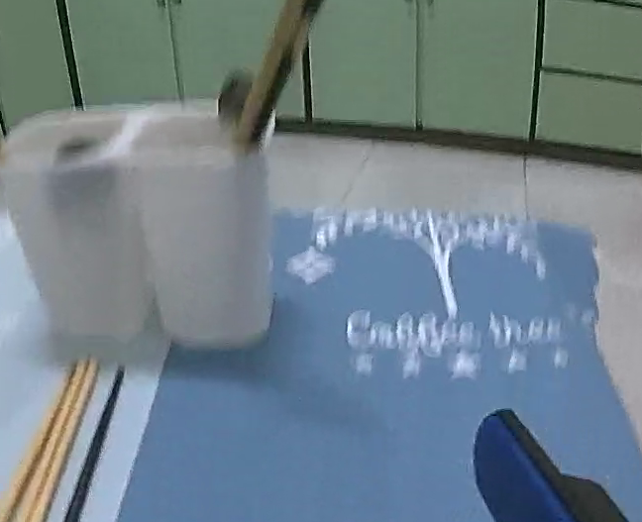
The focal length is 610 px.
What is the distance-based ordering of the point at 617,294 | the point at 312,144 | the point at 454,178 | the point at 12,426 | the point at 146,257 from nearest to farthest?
the point at 12,426
the point at 146,257
the point at 617,294
the point at 454,178
the point at 312,144

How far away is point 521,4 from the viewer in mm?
1602

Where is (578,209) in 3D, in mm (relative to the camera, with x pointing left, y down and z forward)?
(-710, -136, 1560)

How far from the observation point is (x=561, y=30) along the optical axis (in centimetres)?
160.6

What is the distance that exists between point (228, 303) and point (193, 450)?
0.086 metres

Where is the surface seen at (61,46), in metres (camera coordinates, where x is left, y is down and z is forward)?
(0.961, -0.821, 2.046)

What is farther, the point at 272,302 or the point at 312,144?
the point at 312,144

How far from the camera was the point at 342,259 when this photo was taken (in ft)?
1.393

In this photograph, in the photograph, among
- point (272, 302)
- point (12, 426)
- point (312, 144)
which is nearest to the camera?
point (12, 426)

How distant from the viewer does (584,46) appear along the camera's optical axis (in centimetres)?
160.9

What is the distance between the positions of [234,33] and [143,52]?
14.67 inches

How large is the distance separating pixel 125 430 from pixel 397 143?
176.4 centimetres

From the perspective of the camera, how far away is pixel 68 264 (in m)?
0.320

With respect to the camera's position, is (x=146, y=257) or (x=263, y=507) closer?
(x=263, y=507)

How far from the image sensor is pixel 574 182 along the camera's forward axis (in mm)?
1702

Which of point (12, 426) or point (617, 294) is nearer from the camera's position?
point (12, 426)

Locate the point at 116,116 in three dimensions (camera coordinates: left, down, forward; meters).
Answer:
(0.119, -0.086, 0.337)

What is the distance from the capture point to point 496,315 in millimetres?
368

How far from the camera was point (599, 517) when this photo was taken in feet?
0.252

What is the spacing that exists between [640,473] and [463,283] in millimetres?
178

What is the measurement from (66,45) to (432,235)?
6.849 ft

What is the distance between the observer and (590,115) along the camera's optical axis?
5.636ft
